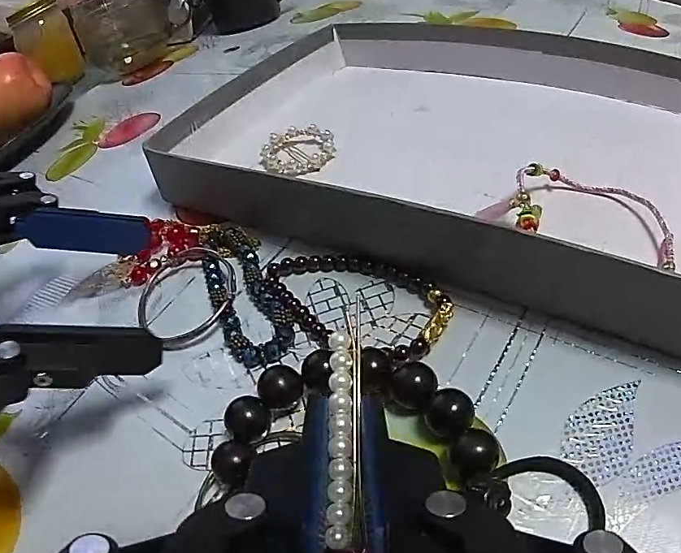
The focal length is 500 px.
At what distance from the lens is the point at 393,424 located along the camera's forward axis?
148 millimetres

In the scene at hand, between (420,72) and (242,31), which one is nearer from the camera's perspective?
(420,72)

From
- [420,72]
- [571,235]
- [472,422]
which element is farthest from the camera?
[420,72]

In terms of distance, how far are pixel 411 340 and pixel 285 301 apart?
51 millimetres

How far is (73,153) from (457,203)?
31.6 centimetres

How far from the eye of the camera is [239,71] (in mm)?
408

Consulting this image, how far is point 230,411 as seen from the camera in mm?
146

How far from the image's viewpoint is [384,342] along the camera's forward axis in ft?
0.565

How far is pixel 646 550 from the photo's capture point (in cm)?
10.2

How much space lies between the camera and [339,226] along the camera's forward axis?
19.3 centimetres

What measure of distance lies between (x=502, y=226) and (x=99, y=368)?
131mm

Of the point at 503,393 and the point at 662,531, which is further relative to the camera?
the point at 503,393

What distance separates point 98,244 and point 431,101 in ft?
0.679

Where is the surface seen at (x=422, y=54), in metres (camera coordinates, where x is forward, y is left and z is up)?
(0.318, -0.056, 0.153)

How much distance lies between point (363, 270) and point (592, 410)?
10.1cm

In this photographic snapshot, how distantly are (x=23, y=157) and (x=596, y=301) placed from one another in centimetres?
46.2

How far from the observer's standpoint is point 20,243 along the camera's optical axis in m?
0.275

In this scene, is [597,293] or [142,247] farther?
[142,247]

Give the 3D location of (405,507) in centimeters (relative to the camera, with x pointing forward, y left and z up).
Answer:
(8.0, -1.1, -4.0)

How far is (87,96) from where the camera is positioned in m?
0.472

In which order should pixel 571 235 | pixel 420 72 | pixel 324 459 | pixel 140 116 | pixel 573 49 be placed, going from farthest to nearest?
pixel 140 116 → pixel 420 72 → pixel 573 49 → pixel 571 235 → pixel 324 459

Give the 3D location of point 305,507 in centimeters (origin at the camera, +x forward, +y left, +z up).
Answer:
(8.0, 0.6, -4.0)

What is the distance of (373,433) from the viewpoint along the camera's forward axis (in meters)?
0.101
